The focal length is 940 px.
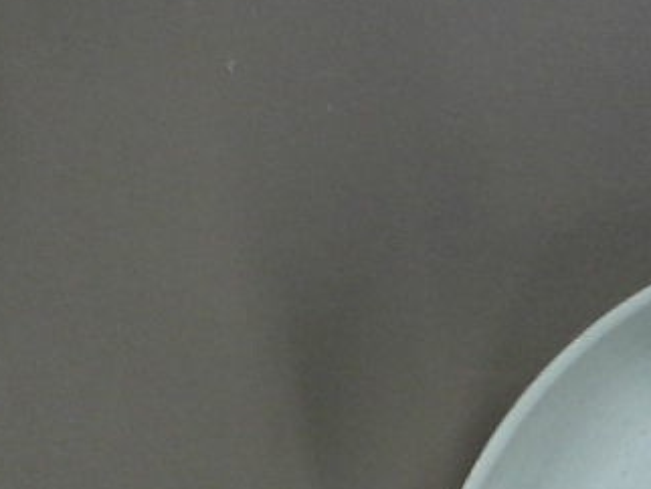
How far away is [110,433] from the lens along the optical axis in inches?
7.93

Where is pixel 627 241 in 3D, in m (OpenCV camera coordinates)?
(0.072, -0.001, 0.221)

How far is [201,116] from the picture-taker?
0.21 meters

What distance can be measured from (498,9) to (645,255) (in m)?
0.07

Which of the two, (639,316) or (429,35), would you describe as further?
(429,35)

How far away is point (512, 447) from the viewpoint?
7.60 inches

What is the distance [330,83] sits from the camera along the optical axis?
0.22 m

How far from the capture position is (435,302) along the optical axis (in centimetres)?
21.3

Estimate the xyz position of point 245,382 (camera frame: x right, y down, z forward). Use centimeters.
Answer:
(-1.7, 3.0, 20.6)

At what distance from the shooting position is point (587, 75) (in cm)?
22.4

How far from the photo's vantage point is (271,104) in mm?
214

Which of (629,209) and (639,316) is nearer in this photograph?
(639,316)

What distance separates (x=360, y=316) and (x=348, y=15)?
2.75 inches

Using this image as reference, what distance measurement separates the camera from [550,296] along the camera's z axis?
0.711 feet

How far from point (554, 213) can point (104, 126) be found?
104mm

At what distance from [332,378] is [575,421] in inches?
2.13

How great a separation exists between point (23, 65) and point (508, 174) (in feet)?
0.36

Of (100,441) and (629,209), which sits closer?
(100,441)

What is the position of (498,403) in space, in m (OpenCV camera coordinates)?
(0.039, 0.036, 0.213)

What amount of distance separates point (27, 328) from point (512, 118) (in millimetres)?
118

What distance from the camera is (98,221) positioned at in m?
0.21
